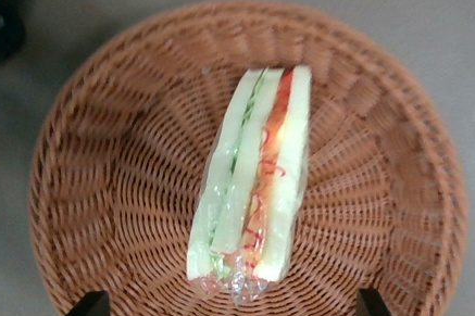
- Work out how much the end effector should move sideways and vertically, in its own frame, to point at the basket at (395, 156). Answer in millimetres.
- Right 88 mm, up 32 mm
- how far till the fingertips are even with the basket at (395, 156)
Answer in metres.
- Approx. 0.140 m
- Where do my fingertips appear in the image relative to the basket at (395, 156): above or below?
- Below
